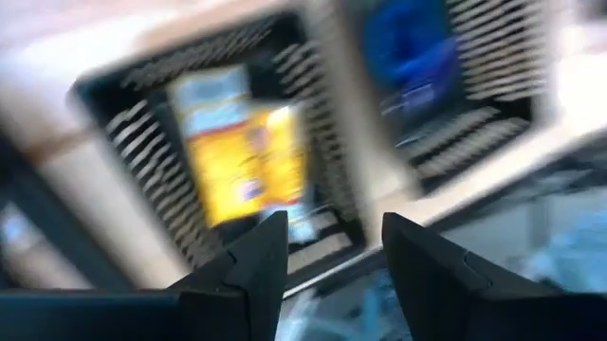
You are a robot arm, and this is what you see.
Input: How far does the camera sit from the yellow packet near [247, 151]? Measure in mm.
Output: It's roughly 190 millimetres from the lens.
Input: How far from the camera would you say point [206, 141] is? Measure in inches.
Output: 7 inches, roughly.
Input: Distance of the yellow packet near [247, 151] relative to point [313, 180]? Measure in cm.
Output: Around 5 centimetres.
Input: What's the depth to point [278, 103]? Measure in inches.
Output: 7 inches, roughly.
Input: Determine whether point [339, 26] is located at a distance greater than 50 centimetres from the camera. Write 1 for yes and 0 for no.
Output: 0
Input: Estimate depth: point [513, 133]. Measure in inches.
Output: 8 inches, roughly.
